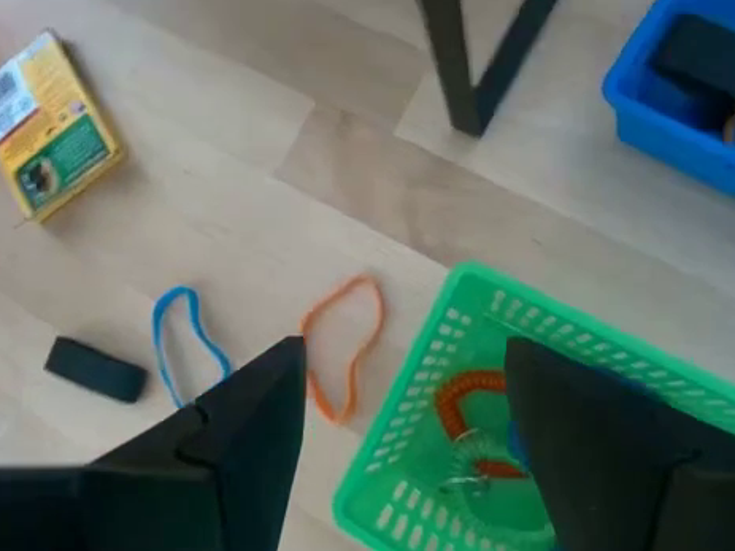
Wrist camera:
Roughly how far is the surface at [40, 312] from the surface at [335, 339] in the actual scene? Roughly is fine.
I'd say 184 mm.
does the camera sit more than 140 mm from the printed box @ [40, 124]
Yes
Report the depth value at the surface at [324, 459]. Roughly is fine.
It's 256 mm away.
